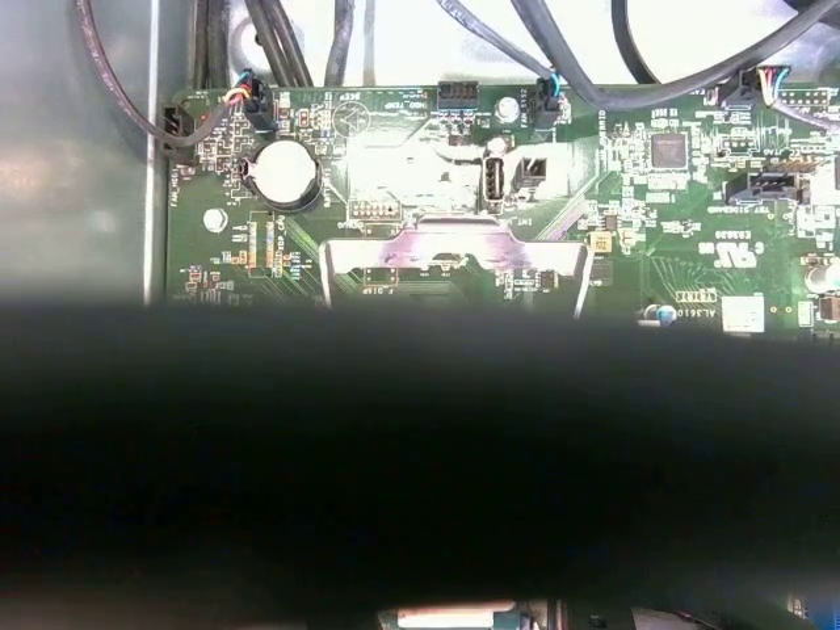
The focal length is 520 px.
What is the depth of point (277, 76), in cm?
18.1
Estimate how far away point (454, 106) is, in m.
0.167
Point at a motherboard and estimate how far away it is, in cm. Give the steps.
Pixel: (687, 213)
Edges: (501, 306), (513, 86)
Apparent span = sqrt((513 - 501)**2 + (306 - 86)**2) = 220 px
Actual span ~ 7.4 cm
Distance from the camera = focal length * actual span / apparent span = 520 * 7.4 / 220 = 17.5 cm
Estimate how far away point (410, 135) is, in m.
0.168
